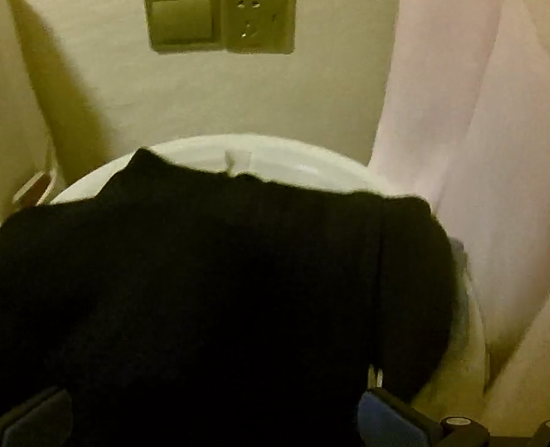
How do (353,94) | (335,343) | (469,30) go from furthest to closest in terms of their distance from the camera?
(353,94)
(469,30)
(335,343)

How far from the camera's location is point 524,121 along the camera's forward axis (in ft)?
0.940

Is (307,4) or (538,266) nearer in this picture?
(538,266)

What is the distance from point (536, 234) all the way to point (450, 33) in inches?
7.11

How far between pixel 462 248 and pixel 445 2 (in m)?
0.228

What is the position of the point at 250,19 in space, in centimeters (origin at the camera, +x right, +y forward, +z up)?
(-2.3, 51.1, 24.5)

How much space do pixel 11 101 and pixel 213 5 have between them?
268mm

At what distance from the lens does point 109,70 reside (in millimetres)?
543

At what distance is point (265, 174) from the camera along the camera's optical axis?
1.725ft

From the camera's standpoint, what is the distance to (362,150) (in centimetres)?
67.0

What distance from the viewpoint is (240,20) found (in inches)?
20.11

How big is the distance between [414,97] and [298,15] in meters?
0.178

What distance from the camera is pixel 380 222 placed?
1.255 ft

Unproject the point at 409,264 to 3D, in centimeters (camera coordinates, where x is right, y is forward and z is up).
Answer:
(10.3, 33.9, -2.9)

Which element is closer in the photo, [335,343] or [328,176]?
[335,343]

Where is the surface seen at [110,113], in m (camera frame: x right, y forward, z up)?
(-0.221, 0.593, 0.158)

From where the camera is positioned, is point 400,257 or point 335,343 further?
point 400,257

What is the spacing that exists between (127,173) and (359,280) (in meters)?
0.301

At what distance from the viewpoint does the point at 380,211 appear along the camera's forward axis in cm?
40.2

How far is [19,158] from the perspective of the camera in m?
0.517

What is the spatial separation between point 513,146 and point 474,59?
8.3 cm

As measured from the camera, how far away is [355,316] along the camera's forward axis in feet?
0.886

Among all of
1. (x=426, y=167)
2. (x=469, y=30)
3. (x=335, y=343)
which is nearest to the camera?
(x=335, y=343)
